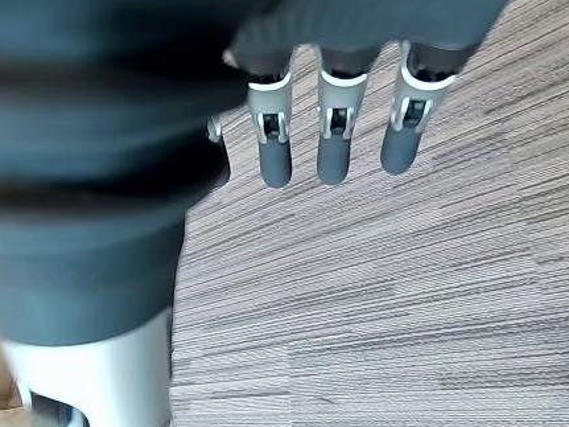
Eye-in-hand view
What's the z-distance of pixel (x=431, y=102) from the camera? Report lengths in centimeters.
I'd say 14.5 centimeters.

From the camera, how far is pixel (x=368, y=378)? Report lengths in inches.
I'd estimate 26.7 inches.

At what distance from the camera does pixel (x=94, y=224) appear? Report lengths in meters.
About 0.048 meters.

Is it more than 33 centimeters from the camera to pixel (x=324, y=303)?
Yes.

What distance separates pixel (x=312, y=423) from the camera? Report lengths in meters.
Roughly 0.712 meters from the viewpoint.

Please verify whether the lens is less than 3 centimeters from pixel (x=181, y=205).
No.

